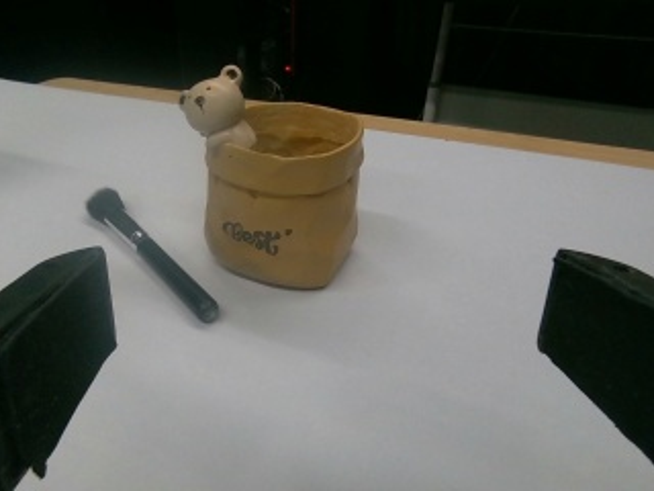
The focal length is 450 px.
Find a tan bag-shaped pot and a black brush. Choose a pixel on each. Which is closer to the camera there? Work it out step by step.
Tan bag-shaped pot: at (281, 219), depth ≈ 20.8 cm
Black brush: at (107, 211), depth ≈ 28.6 cm
Compare the depths: 20.8 < 28.6
Answer: tan bag-shaped pot
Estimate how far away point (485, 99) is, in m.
1.52
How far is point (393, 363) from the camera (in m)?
0.20
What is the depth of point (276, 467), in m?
0.16
